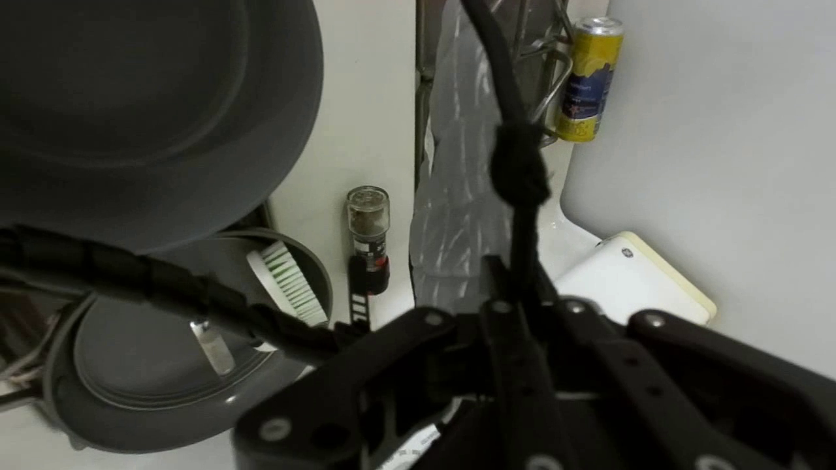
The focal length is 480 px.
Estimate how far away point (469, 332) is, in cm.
12.4
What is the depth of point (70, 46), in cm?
24.3
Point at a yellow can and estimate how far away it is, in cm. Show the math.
Pixel: (599, 34)
Opposite edges: (569, 75), (610, 84)
Span in pixels = sqrt((610 - 569)^2 + (84 - 75)^2) = 42 px
True span ≈ 5.0 cm
Depth = focal length * true span / span in pixels = 480 * 5.0 / 42 = 57.1 cm
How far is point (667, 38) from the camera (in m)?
0.558
